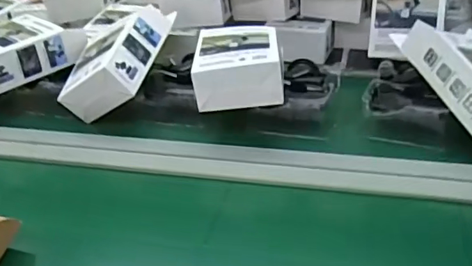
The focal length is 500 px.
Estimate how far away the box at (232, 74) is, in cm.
83.4
